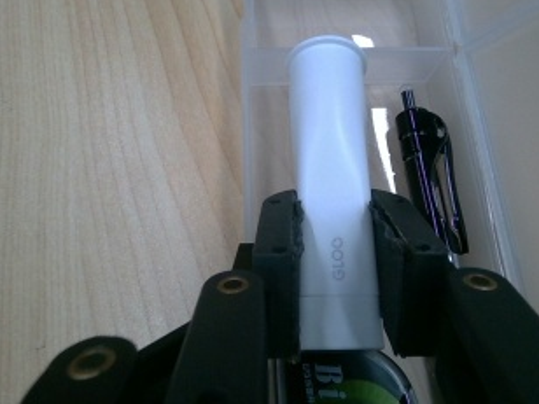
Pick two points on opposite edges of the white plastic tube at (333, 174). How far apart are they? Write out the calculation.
Actual size ~ 6.9 cm
Endpoints: (327, 37), (342, 349)
Size in pixels = sqrt((342 - 327)**2 + (349 - 37)**2) = 312 px
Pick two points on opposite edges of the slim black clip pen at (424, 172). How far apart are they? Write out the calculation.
Actual size ~ 1.5 cm
Endpoints: (406, 176), (453, 167)
Size in pixels = sqrt((453 - 406)**2 + (176 - 167)**2) = 48 px
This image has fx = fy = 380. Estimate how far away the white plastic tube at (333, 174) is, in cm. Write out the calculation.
Distance = focal length * actual size / size in pixels = 380 * 6.9 / 312 = 8.4 cm
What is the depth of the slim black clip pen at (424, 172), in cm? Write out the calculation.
Distance = focal length * actual size / size in pixels = 380 * 1.5 / 48 = 11.9 cm
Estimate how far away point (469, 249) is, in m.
0.119
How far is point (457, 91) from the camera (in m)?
0.128
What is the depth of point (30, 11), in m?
0.144
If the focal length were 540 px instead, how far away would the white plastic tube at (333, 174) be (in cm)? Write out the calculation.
Distance = focal length * actual size / size in pixels = 540 * 6.9 / 312 = 11.9 cm
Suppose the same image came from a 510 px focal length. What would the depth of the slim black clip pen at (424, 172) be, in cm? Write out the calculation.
Distance = focal length * actual size / size in pixels = 510 * 1.5 / 48 = 15.9 cm
